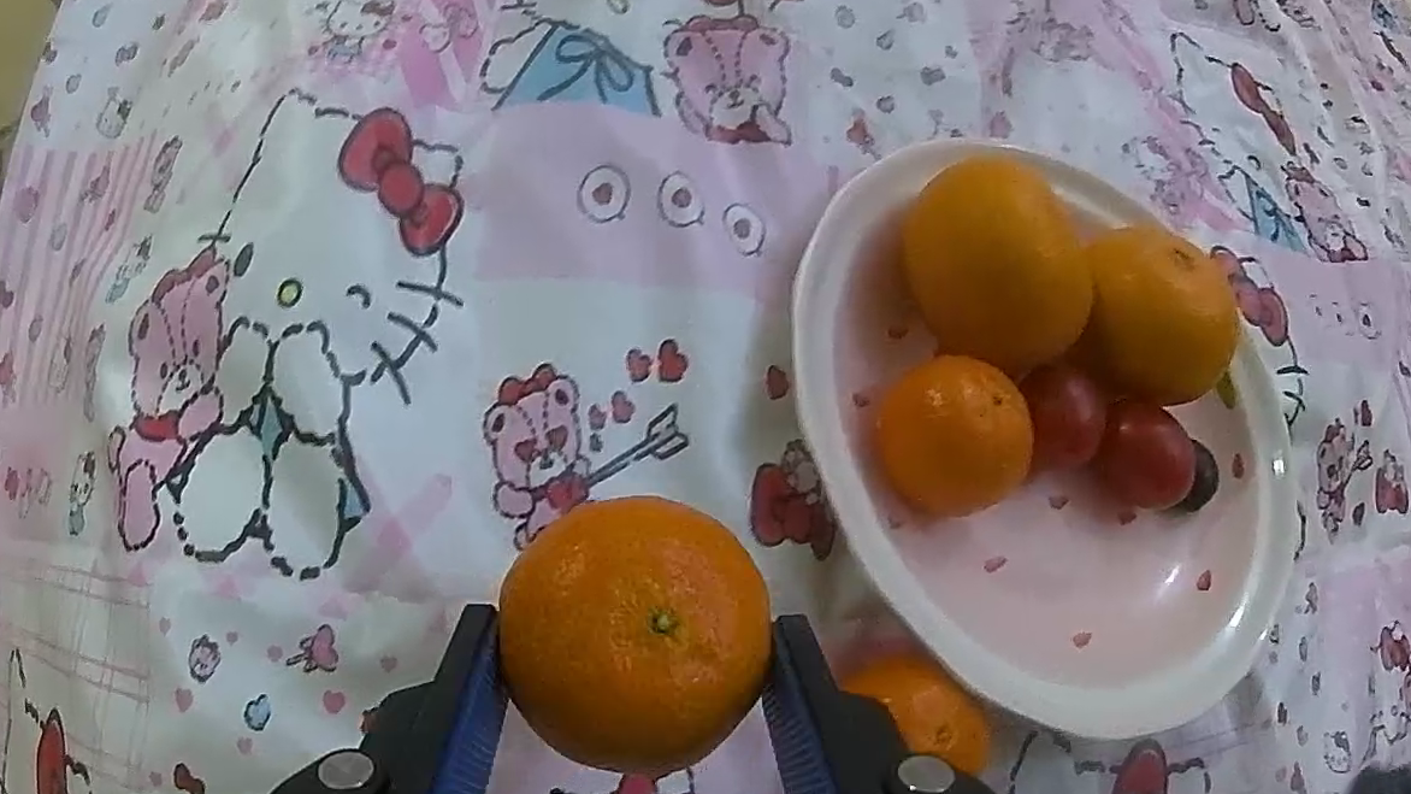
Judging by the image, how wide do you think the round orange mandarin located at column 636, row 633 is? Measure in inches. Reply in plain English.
The physical width of the round orange mandarin located at column 636, row 633 comes out to 1.6 in.
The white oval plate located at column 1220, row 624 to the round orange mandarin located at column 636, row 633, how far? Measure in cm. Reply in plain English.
Measured in 3D, the distance from the white oval plate located at column 1220, row 624 to the round orange mandarin located at column 636, row 633 is 20.0 cm.
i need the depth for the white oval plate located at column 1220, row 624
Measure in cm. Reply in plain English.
In camera coordinates, the white oval plate located at column 1220, row 624 has a depth of 17.3 cm.
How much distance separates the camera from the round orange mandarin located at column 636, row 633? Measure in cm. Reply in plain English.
The distance between the lens and the round orange mandarin located at column 636, row 633 is 9.9 cm.
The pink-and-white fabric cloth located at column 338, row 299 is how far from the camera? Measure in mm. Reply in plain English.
The camera is separated from the pink-and-white fabric cloth located at column 338, row 299 by 176 mm.
